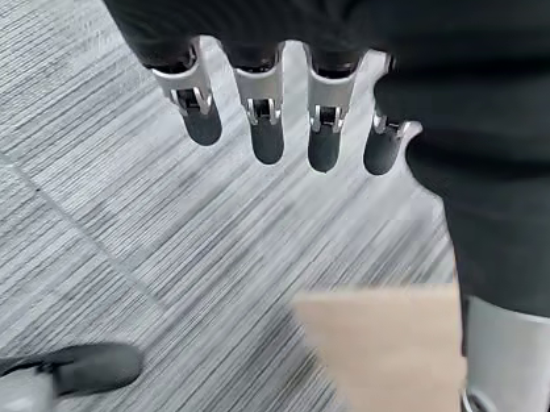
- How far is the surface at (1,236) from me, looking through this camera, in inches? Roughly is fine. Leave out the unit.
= 21
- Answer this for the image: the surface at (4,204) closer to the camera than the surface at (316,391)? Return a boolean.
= True
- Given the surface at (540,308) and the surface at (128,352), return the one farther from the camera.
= surface at (128,352)
